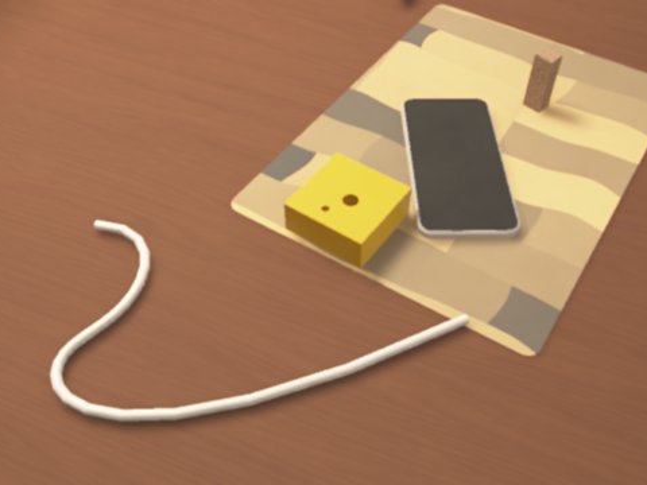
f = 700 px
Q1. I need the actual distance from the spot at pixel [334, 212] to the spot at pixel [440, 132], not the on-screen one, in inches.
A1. 5.5 inches

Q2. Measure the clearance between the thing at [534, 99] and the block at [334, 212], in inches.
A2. 6.7 inches

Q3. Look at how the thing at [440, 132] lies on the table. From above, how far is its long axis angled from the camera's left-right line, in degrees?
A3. 89°

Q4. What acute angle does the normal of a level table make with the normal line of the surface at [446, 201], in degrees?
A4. 0°

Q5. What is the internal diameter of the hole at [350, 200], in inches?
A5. 0.5 inches

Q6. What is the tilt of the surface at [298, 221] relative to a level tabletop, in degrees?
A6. 90°

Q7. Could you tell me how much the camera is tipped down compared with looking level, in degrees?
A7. 49°

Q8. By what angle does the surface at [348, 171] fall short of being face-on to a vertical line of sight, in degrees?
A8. 0°

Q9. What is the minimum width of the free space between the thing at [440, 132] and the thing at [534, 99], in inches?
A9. 1.3 inches

